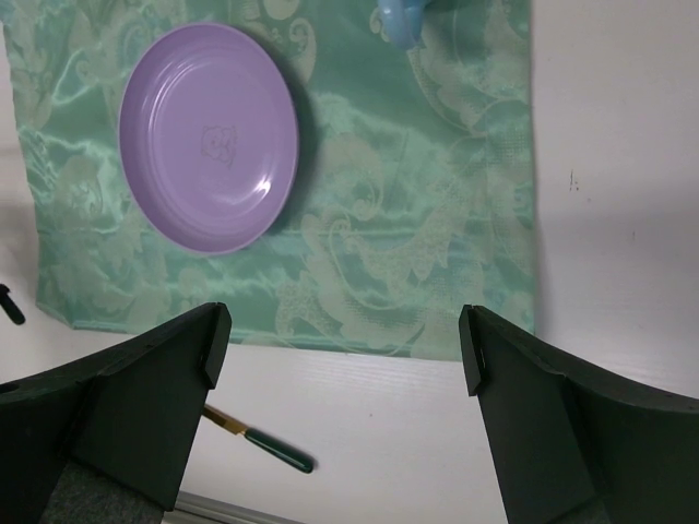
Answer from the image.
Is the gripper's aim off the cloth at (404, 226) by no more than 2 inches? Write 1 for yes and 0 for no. 0
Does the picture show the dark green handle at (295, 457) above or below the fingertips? below
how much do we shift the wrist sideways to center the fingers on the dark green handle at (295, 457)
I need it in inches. left: 2.3 inches
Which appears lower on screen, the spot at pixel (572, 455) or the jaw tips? the spot at pixel (572, 455)
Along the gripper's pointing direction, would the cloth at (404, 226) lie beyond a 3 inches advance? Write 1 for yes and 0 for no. 1
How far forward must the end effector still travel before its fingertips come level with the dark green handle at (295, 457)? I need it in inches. 1.6 inches
